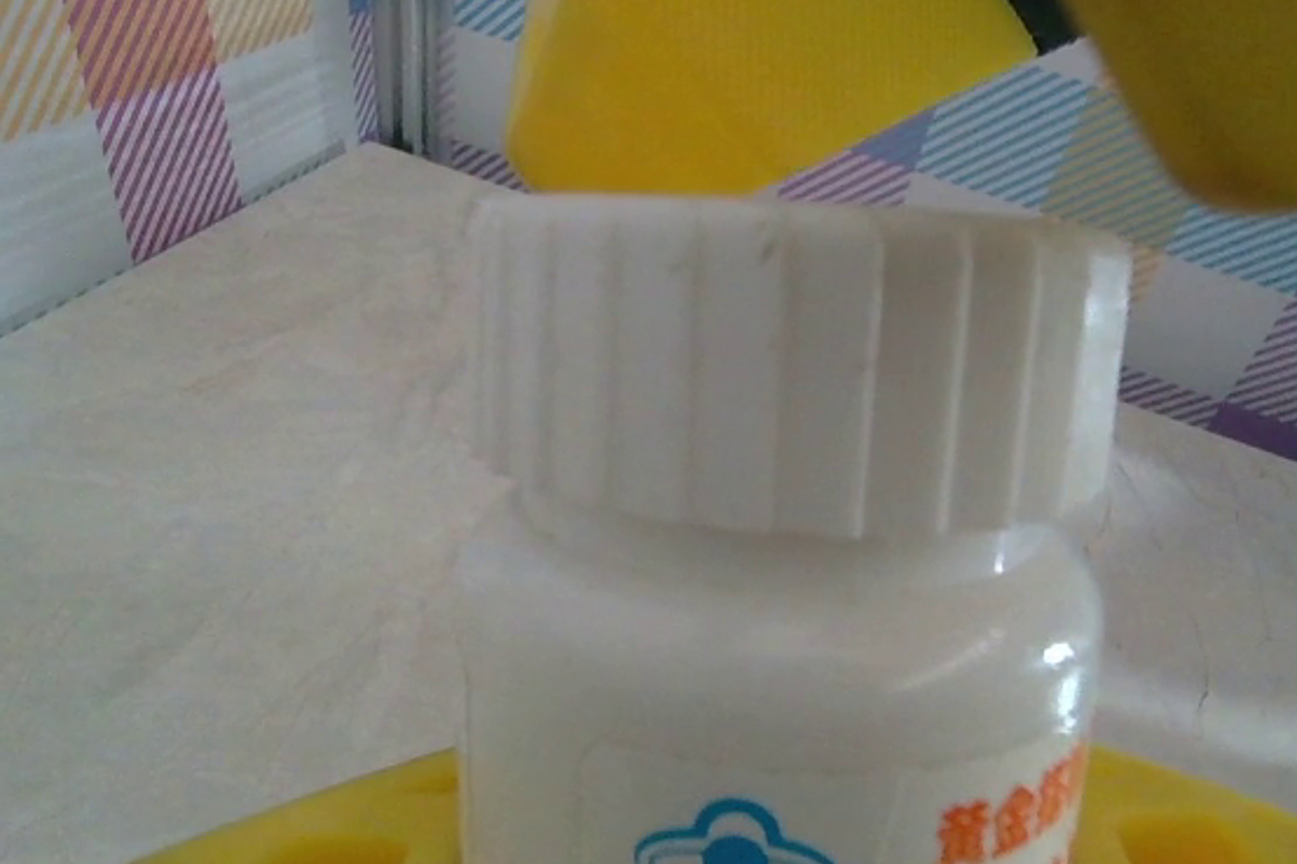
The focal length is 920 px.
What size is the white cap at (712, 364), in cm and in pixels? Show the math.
Actual span ≈ 3.5 cm
Edge pixels: (479, 352), (1114, 386)
Span in the image = √((1114 − 479)² + (386 − 352)²) = 636 px
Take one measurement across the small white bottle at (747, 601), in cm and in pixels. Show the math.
Actual span ≈ 3.7 cm
Edge pixels: (461, 589), (1099, 616)
Span in the image = √((1099 − 461)² + (616 − 589)²) = 639 px
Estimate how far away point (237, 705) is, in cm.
32.2
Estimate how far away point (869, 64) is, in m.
0.097
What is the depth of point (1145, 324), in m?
0.640
